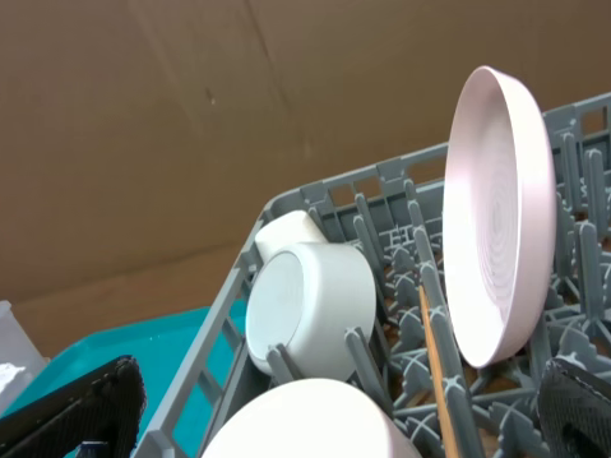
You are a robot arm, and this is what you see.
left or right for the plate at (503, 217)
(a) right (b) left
a
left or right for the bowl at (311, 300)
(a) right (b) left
b
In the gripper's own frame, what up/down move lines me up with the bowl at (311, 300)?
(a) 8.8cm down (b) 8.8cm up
a
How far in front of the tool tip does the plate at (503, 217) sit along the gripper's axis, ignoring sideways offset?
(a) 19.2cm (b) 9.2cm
a
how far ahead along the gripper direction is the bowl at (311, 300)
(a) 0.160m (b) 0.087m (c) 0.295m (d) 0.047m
a
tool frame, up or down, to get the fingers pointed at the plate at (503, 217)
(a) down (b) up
a
